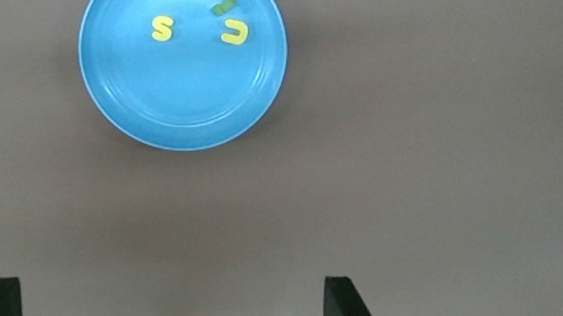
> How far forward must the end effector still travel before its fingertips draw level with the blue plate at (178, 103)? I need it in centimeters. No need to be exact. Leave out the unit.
36
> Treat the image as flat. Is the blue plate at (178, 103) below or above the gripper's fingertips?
Above.
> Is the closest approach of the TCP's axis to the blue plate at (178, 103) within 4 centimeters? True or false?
True.
